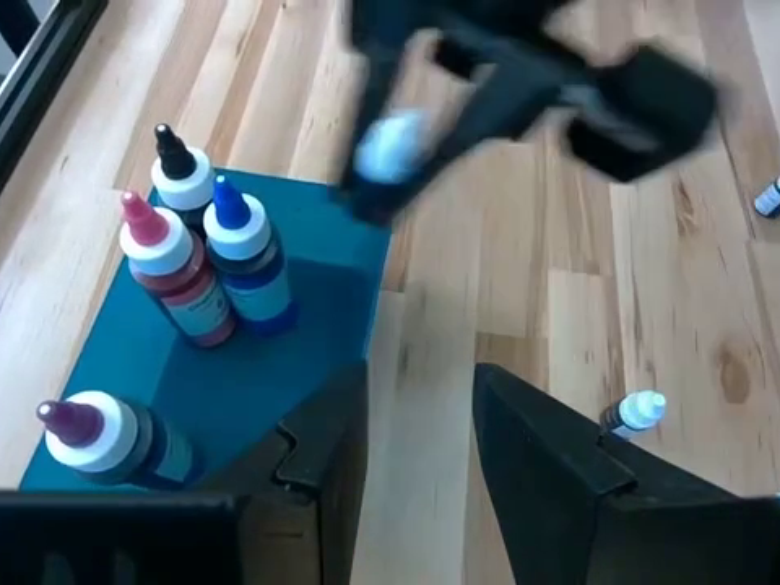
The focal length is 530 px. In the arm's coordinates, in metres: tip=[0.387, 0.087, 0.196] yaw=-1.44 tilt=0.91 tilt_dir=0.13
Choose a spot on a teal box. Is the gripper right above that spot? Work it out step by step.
Teal box: pixel (225, 350)
Going straight down, the gripper lands at: (402, 530)
Gap right in the picture ≈ -0.101 m
Gap up in the picture ≈ 0.094 m
Picture right, in the arm's axes = (cos(yaw), sin(yaw)) = (cos(-1.44), sin(-1.44)) = (0.130, -0.991)
Picture up, in the arm's axes = (-sin(yaw), cos(yaw)) = (0.991, 0.130)
Move = gap right × picture right + gap up × picture up = -0.101 × (0.130, -0.991) + 0.094 × (0.991, 0.130) = (0.080, 0.112) m
Target = tip + move = (0.387, 0.087) + (0.080, 0.112) = (0.467, 0.199) m
Length of the move = √(0.080² + 0.112²) = 0.138 m
Lined up (within 0.02 m)? 0.138 ≥ 0.02, so no
